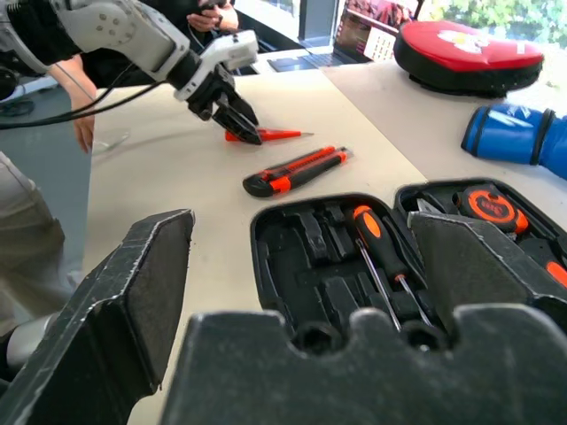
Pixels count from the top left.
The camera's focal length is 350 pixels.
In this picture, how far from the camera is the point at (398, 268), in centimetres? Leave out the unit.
28.6
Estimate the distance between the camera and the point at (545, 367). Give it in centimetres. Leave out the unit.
4.4
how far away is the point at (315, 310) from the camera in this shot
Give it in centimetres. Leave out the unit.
27.3
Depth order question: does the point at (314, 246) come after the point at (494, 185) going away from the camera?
nope
